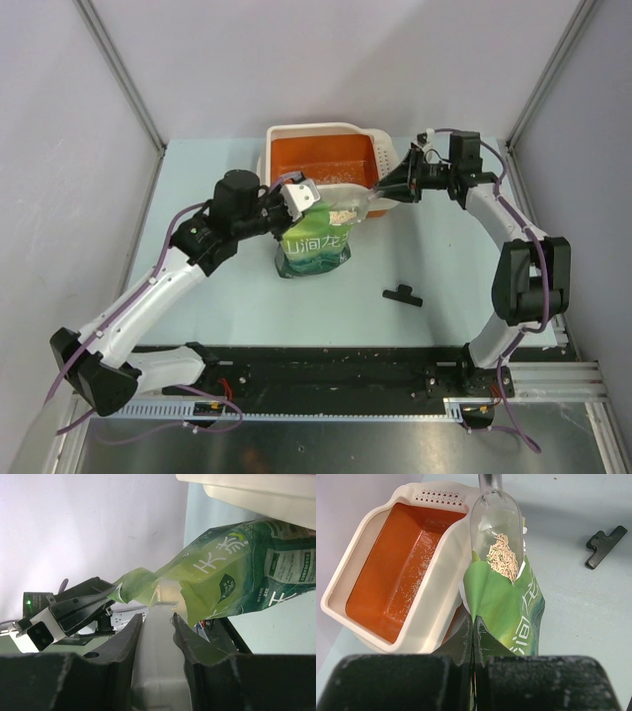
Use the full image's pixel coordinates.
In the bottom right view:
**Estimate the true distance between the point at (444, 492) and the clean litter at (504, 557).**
~12.3 inches

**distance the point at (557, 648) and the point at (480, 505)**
~11.9 inches

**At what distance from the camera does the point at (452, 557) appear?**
~13.9 inches

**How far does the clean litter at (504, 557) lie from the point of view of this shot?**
~8.2 inches

